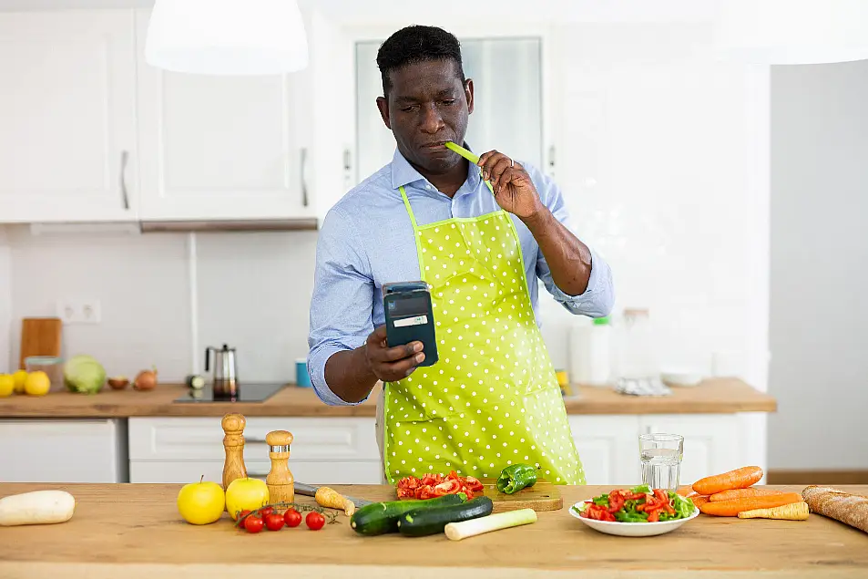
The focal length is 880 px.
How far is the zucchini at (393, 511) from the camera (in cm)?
142.0
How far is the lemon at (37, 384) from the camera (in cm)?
316.8
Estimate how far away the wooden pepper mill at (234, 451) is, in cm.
162.5
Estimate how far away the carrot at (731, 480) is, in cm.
156.3
